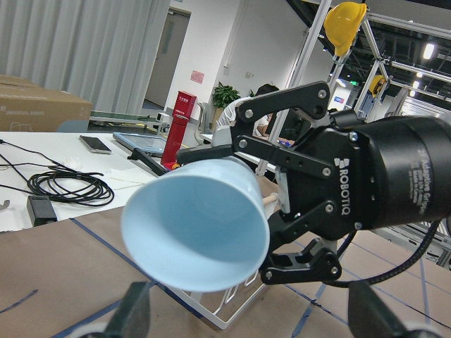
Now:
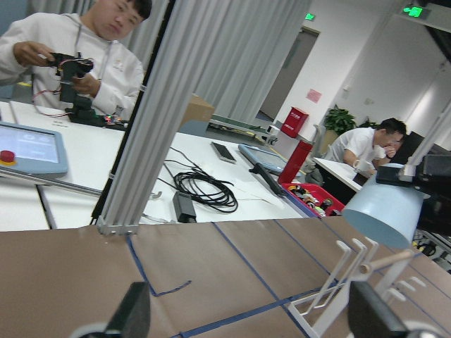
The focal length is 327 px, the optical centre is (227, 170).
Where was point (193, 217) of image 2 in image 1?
[53, 219]
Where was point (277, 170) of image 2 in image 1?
[159, 151]
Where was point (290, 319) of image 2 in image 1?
[167, 294]
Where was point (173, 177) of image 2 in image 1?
[27, 181]
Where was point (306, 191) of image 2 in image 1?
hidden
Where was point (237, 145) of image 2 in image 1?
[111, 134]
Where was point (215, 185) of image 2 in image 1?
[83, 180]
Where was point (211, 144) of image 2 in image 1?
[80, 138]
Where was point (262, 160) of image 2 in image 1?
[141, 145]
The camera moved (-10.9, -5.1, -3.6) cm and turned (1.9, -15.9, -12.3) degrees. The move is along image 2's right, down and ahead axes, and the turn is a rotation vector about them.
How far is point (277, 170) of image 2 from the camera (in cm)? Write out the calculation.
In image 1: (159, 151)
Lens distortion: small
Corrected for the turn = (159, 151) rotated by (-1.9, 15.9, 12.3) degrees = (254, 158)
Parallax in x = 254 - 277 = -23 px
Pixels from centre = 254 - 227 = 27 px
Depth = (focal length * move right - pixels from centre * move ahead) / parallax = (327 * (-10.9) - 27 * (-3.6)) / (-23) = (-3564.3 - (-97.2)) / (-23) = -3467.1 / (-23) = 150.7 cm
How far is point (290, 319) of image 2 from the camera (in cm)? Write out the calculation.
In image 1: (167, 294)
Lens distortion: small
Corrected for the turn = (167, 294) rotated by (-1.9, 15.9, 12.3) degrees = (232, 298)
Parallax in x = 232 - 290 = -58 px
Pixels from centre = 232 - 227 = 5 px
Depth = (focal length * move right - pixels from centre * move ahead) / parallax = (327 * (-10.9) - 5 * (-3.6)) / (-58) = (-3564.3 - (-18)) / (-58) = -3546.3 / (-58) = 61.1 cm
